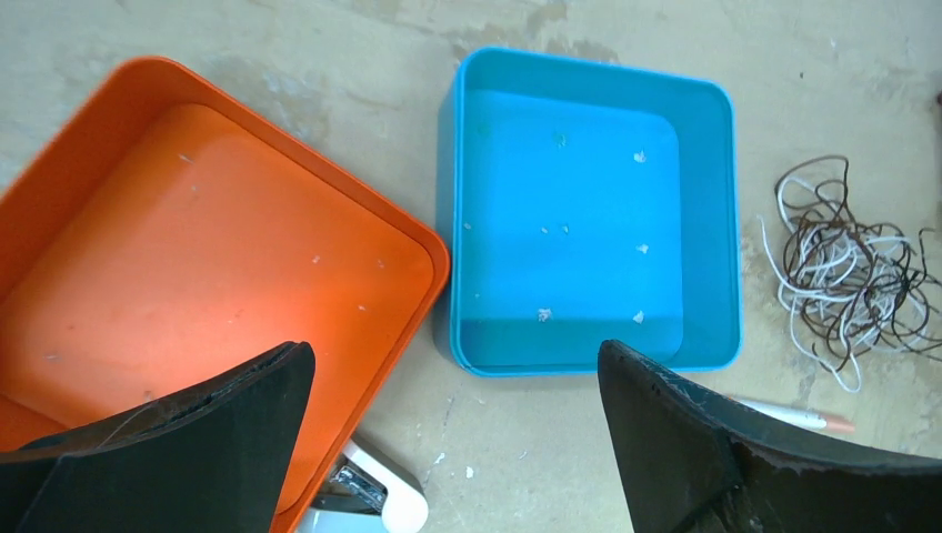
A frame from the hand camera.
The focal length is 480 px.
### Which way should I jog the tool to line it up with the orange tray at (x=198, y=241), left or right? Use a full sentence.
To line up with the orange tray at (x=198, y=241), the gripper must shift left.

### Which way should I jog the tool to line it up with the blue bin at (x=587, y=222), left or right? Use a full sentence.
To line up with the blue bin at (x=587, y=222), the gripper must shift right.

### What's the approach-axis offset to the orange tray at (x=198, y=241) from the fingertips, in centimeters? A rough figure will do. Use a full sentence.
The remaining forward travel before the fingers are even with the orange tray at (x=198, y=241) is 11 centimeters.

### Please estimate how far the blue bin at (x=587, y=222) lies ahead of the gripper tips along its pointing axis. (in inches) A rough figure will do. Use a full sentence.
Looking down the gripper's axis, the fingertips are behind the blue bin at (x=587, y=222) by 7 inches.

